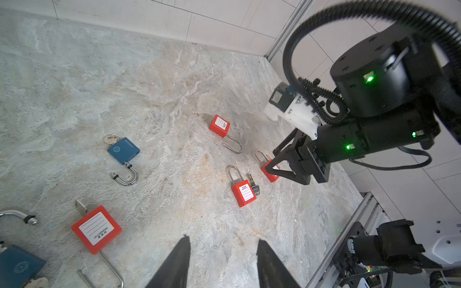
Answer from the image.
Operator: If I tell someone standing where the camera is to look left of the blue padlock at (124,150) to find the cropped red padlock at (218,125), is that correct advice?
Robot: No
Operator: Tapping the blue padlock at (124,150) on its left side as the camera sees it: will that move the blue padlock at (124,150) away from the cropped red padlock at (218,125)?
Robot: No
